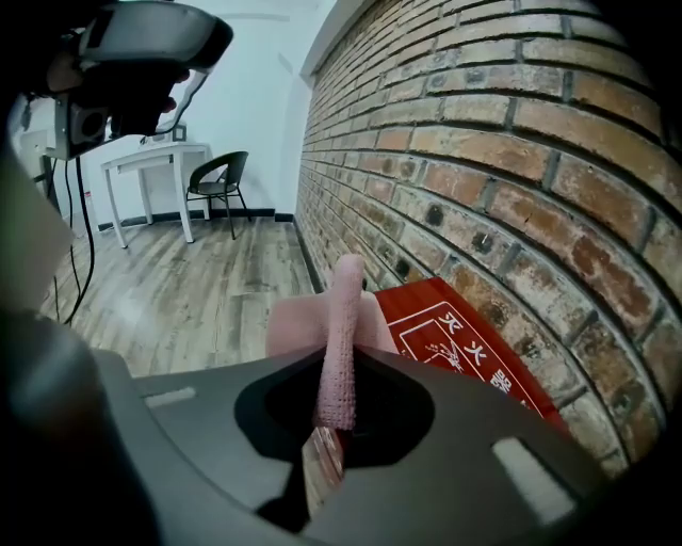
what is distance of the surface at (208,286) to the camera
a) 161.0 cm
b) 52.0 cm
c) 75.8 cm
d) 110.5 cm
c)
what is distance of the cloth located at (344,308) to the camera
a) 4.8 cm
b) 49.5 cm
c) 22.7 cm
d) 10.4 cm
d)
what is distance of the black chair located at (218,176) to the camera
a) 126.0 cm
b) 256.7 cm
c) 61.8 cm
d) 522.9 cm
a)
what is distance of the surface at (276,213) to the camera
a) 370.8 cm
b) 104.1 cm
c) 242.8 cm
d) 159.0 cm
d)
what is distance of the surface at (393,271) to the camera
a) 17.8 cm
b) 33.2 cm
b)
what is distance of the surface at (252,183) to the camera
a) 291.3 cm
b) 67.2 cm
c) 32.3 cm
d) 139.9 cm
d)
